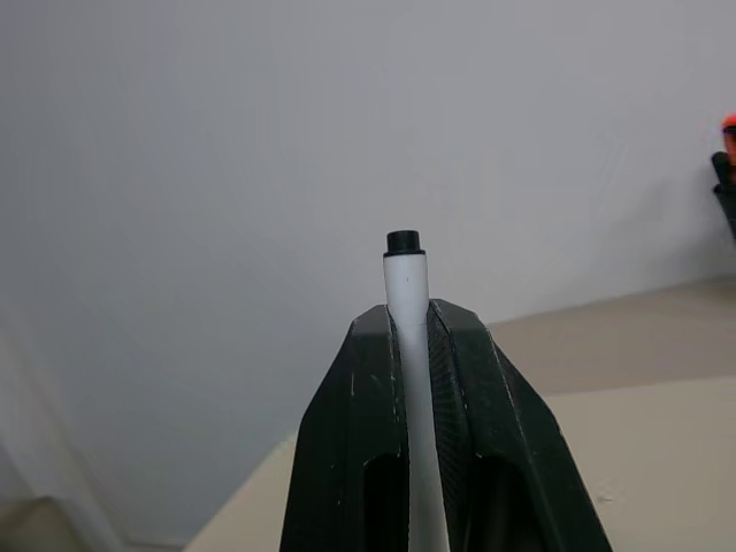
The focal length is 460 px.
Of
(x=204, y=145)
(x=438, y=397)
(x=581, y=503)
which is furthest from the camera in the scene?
(x=204, y=145)

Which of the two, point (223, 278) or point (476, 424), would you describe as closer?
point (476, 424)

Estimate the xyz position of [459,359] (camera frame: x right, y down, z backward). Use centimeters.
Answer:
(1.4, 1.3, -7.0)

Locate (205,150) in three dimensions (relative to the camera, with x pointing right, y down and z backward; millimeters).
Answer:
(-267, -208, -745)

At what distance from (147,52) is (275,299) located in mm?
454

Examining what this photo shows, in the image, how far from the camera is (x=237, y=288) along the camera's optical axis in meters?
0.791

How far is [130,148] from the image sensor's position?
785 mm

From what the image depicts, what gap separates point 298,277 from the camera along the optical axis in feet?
2.470

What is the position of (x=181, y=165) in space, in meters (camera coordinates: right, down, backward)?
(-0.314, -0.187, -0.762)

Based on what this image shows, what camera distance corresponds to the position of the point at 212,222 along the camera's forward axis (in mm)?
768

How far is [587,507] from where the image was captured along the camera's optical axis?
0.054 metres

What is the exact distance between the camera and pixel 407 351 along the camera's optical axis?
9.2cm

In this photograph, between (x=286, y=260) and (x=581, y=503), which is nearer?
(x=581, y=503)

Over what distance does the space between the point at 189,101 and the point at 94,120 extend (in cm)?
20.0

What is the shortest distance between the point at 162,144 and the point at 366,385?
814mm

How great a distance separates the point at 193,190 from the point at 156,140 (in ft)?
0.345

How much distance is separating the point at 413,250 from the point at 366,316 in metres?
0.017

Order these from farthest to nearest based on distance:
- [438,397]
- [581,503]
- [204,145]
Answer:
[204,145]
[438,397]
[581,503]

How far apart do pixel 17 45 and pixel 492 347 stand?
1061mm

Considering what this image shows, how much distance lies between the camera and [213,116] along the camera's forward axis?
73.1 cm

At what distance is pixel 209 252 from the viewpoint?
0.787 metres

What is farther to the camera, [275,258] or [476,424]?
[275,258]

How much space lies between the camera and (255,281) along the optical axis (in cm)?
77.7
